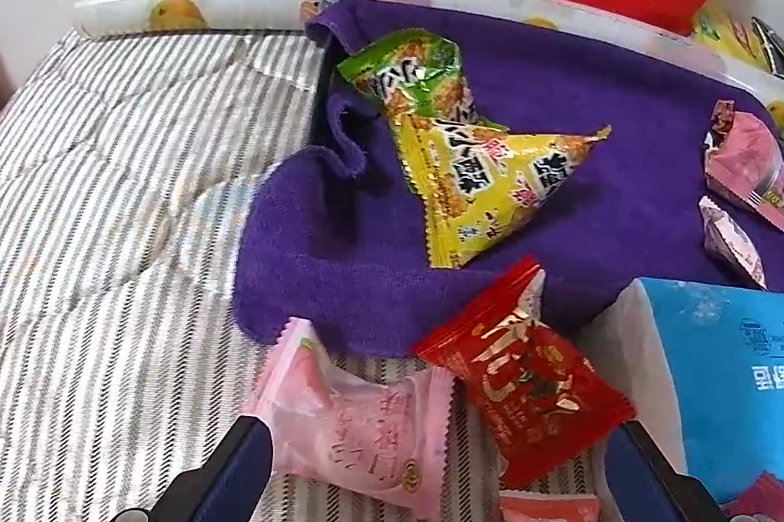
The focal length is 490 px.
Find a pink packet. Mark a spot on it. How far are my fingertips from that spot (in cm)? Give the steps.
Where the fingertips would meet: at (438, 421), depth ~ 13.1 cm
Pink packet: at (360, 436), depth ~ 14.6 cm
Forward = object depth - fingertip depth = 14.6 - 13.1 = 1.5 cm
Right of the fingertips ~ -2.4 cm
Down from the fingertips ~ 0.9 cm
Total distance = sqrt(forward**2 + right**2 + down**2) = sqrt(1.5**2 + (-2.4)**2 + 0.9**2) = 3.0 cm
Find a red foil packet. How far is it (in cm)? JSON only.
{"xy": [537, 390], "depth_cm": 16.0}
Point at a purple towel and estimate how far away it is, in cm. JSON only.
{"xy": [334, 236], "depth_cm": 19.1}
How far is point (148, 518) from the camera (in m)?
0.068
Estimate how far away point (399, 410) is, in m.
0.156
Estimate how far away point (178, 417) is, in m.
0.161
